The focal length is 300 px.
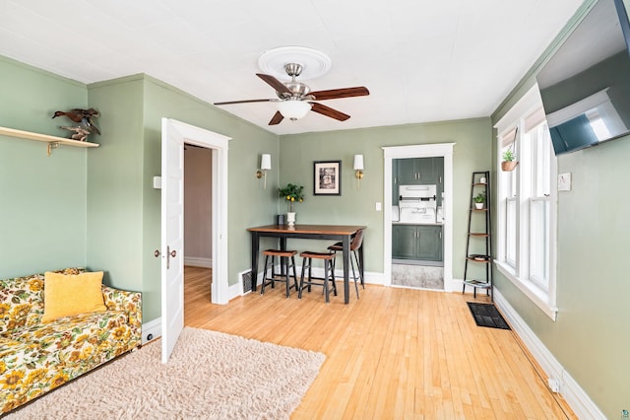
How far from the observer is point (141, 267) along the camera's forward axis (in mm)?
2758

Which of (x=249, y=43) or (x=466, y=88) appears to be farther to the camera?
(x=466, y=88)

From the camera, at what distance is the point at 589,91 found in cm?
150

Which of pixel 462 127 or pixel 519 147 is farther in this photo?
pixel 462 127

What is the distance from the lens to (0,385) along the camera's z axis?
178 centimetres

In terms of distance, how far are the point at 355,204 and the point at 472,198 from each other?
1.69 metres

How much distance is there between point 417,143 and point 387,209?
108 cm

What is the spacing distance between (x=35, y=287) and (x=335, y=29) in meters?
3.08

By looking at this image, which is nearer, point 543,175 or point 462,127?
point 543,175

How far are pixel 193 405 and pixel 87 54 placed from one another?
2.73m

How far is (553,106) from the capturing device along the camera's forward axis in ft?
6.13

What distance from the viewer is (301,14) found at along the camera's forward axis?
1857mm

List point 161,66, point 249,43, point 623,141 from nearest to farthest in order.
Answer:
point 623,141 → point 249,43 → point 161,66

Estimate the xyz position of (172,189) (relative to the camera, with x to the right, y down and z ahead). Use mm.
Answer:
(-1224, -174, 2598)

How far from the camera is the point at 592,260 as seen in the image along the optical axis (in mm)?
1725

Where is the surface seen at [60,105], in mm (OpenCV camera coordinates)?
(-2349, -959, 2787)

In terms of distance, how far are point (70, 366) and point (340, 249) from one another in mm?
2947

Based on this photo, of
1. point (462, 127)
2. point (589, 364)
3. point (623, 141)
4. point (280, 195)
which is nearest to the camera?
point (623, 141)

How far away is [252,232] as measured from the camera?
4332 mm

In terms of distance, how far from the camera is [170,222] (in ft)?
8.28

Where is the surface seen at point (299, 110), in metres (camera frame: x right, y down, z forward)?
(-0.11, -0.74, 2.27)

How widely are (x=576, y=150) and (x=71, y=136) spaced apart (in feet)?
13.1

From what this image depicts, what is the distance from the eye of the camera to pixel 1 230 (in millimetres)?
2416
